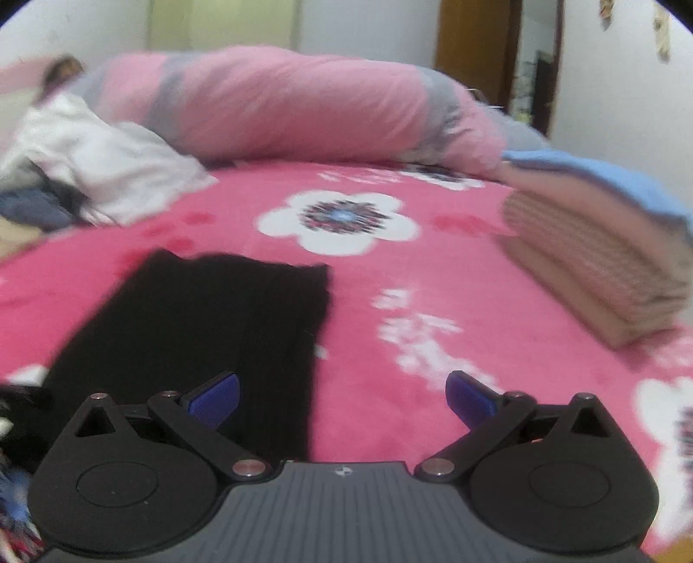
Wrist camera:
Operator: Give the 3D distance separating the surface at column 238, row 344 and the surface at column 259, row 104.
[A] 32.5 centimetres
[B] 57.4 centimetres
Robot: B
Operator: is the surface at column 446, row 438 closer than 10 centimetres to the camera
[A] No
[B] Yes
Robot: A
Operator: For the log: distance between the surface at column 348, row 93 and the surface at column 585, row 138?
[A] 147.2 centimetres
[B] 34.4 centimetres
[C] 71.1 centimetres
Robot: A
